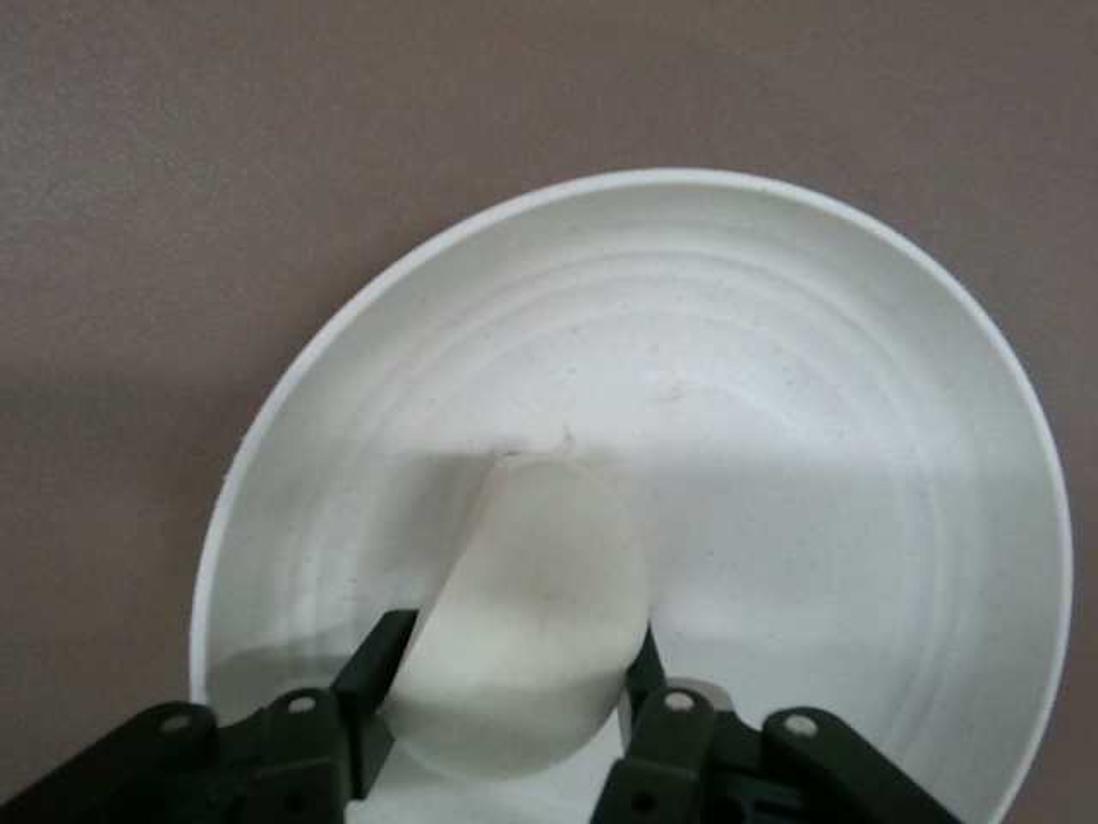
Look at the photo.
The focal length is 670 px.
Looking at this picture, how long is the bun?
Options: 129 mm | 89 mm | 187 mm | 62 mm
Answer: 62 mm
How wide do my fingers need to spread to hold the bun?
Options: 73 mm | 133 mm | 40 mm
Answer: 40 mm
Give me the range from the camera to the bun.
Options: 124 mm | 86 mm
Answer: 124 mm
